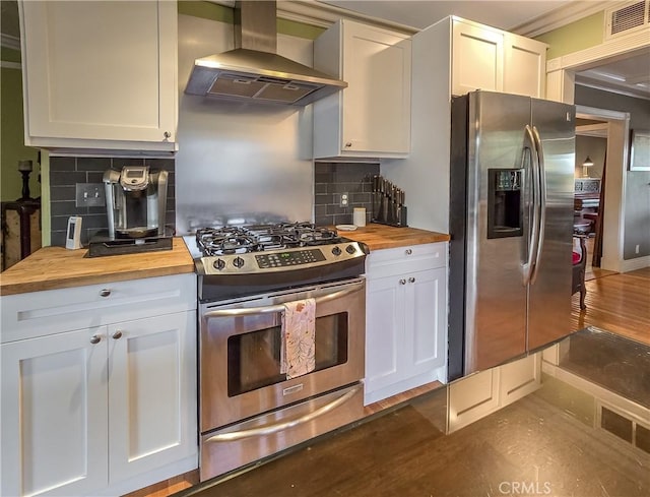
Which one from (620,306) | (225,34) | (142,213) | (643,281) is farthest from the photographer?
(643,281)

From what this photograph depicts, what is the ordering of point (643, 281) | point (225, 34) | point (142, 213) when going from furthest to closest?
1. point (643, 281)
2. point (225, 34)
3. point (142, 213)

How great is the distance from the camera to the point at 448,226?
8.24ft

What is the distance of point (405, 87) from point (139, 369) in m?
2.34

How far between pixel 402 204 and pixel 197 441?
6.44ft

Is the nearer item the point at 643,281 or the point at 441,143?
the point at 441,143

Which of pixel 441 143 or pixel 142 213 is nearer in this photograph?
pixel 142 213

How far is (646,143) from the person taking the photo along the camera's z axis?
568 cm

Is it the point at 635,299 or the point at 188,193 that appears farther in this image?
the point at 635,299

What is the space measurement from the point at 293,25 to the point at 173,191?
1368mm

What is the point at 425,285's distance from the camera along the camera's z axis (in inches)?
96.9

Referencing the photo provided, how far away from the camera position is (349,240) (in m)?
2.18

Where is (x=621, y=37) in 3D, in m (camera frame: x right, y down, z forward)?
(1.92, -1.37, 2.61)

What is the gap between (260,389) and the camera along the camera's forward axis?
6.15ft

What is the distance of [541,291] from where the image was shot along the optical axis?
2.70 m

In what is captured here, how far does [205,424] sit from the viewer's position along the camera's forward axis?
5.77 ft

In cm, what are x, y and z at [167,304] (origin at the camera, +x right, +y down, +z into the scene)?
(-66, 23, 167)

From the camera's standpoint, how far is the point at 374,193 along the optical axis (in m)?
3.10

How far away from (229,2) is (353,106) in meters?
0.96

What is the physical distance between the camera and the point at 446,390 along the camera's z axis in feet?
3.32

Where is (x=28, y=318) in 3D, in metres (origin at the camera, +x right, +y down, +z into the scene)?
(-1.04, 0.25, 1.41)

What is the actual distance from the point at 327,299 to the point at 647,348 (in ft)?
4.06

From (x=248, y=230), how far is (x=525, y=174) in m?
1.74
